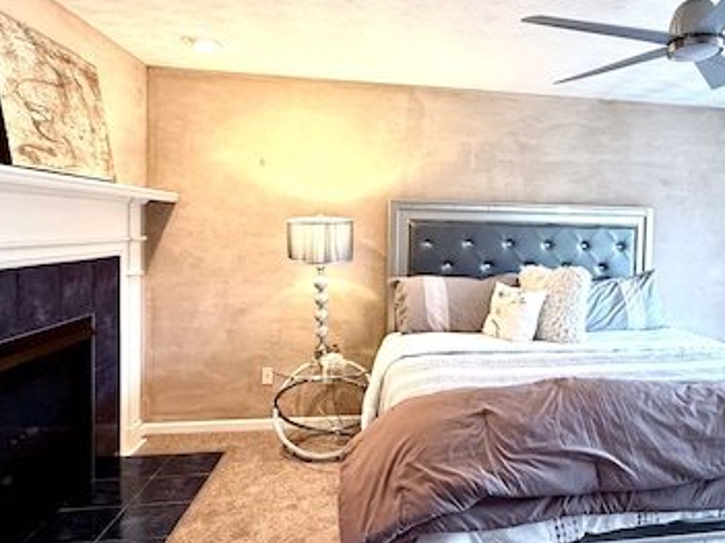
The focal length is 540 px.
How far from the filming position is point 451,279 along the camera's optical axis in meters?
3.38

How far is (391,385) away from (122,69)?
237 centimetres

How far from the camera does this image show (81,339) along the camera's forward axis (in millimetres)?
3102

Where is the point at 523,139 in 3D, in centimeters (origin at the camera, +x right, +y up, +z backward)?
(116, 94, -369)

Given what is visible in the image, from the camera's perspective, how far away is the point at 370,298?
12.5 ft

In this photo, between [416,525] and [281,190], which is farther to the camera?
[281,190]

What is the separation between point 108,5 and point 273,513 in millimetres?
2453

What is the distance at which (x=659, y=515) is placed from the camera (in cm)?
163

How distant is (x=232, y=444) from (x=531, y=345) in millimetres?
1986

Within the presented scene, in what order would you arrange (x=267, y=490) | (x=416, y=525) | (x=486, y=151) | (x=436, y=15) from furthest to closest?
(x=486, y=151), (x=267, y=490), (x=436, y=15), (x=416, y=525)

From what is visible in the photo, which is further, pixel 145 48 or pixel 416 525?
pixel 145 48

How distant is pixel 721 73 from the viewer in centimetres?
186

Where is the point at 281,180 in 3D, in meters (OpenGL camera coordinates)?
(-0.48, 0.60, -3.75)

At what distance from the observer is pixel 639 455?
5.19 feet

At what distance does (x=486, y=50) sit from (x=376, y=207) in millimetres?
1324

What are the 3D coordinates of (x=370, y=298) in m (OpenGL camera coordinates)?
(0.10, -0.18, -3.80)

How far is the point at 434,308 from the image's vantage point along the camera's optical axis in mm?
3280

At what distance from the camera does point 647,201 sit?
12.1 feet

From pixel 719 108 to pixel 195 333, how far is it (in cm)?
404

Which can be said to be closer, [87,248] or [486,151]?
[87,248]

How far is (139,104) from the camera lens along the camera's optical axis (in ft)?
11.9

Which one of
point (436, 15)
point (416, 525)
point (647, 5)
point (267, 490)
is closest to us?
point (416, 525)

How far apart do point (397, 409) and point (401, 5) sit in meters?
1.67
